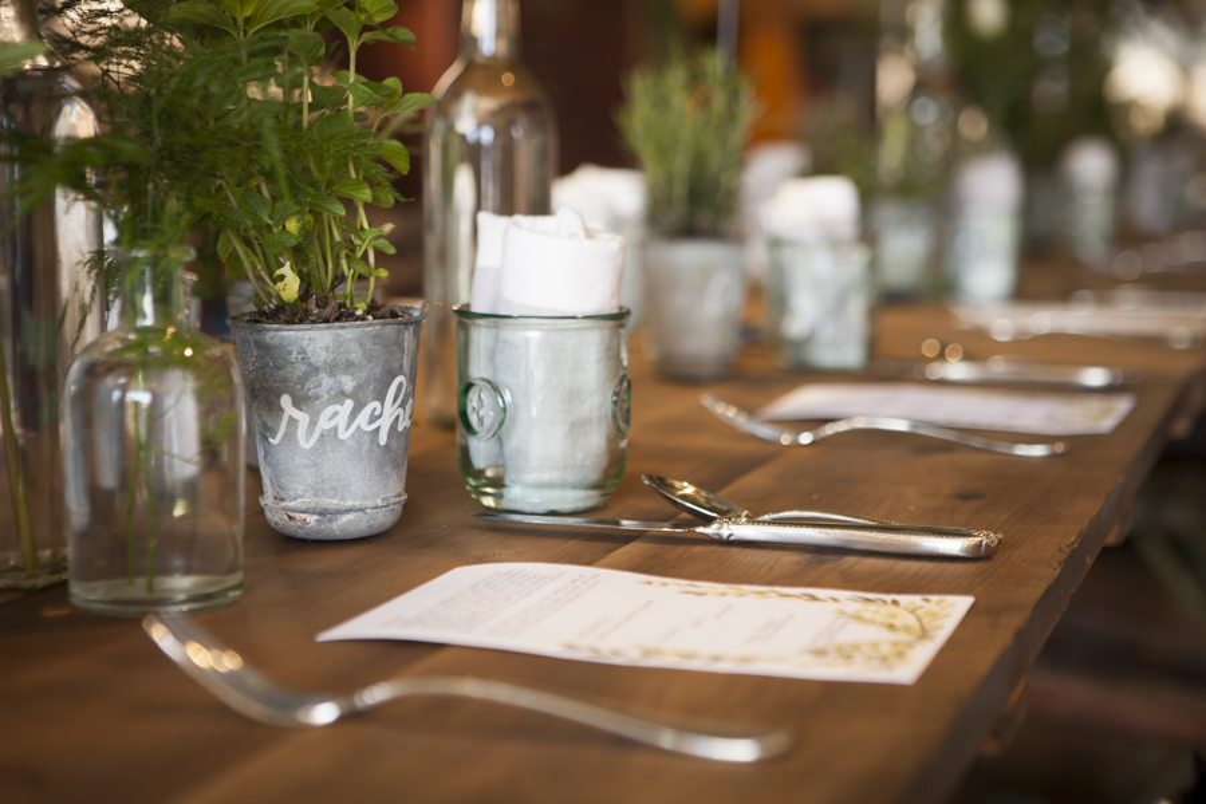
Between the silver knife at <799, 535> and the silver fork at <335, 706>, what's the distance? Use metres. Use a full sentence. The direct distance between the silver knife at <799, 535> and the silver fork at <335, 706> works out to 0.226 metres.
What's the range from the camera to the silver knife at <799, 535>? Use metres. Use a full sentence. Looking through the camera, the silver knife at <799, 535> is about 0.678 metres away.
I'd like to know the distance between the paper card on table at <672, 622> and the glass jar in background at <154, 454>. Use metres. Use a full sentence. As the crow flies, the paper card on table at <672, 622> to the glass jar in background at <154, 454> is 0.174 metres.
